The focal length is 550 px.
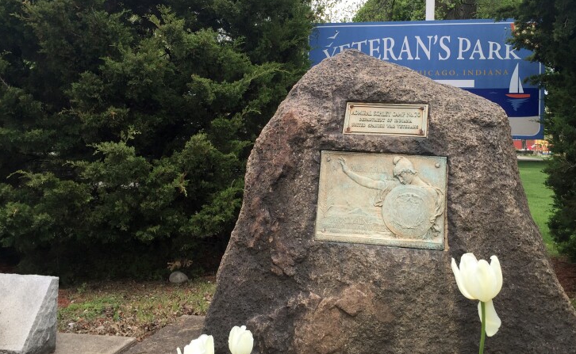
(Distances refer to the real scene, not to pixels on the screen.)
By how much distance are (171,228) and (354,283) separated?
269 centimetres

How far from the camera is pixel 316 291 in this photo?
3.12 metres

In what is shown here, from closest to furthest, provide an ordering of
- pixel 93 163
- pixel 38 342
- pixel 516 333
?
pixel 516 333, pixel 38 342, pixel 93 163

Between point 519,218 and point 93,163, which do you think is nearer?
point 519,218

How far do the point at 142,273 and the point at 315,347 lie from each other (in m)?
3.30

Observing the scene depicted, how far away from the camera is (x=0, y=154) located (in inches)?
225

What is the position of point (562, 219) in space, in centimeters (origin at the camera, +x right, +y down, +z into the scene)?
(272, 42, 542)

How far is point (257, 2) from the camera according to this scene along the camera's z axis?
5983 mm

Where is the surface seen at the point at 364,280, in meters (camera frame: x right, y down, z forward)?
(0.43, 0.58, 3.08)

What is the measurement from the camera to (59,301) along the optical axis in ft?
17.2

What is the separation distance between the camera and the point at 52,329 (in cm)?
367

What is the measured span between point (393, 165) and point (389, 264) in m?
0.59

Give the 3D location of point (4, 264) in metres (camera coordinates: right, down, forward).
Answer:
(-3.36, 1.04, 6.42)

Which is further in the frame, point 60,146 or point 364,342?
point 60,146

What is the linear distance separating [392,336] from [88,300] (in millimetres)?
3320

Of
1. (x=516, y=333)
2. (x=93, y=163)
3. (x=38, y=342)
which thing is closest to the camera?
(x=516, y=333)

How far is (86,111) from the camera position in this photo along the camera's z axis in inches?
210

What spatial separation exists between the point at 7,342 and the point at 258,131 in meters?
3.46

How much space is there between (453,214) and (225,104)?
124 inches

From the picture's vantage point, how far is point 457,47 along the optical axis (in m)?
6.79

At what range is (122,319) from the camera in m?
4.59

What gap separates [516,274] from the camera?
2998 mm

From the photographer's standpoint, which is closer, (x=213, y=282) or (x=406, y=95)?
(x=406, y=95)
